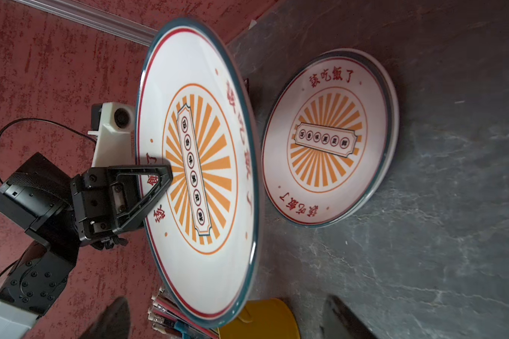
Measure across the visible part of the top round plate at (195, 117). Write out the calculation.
Actual size ≈ 18.2 cm
Edge pixels: (183, 19), (214, 327)
Size in the image = sqrt((214 - 183)^2 + (327 - 19)^2) = 310 px
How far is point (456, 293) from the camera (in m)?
0.20
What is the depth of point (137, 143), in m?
0.27
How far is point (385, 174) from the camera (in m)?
0.26
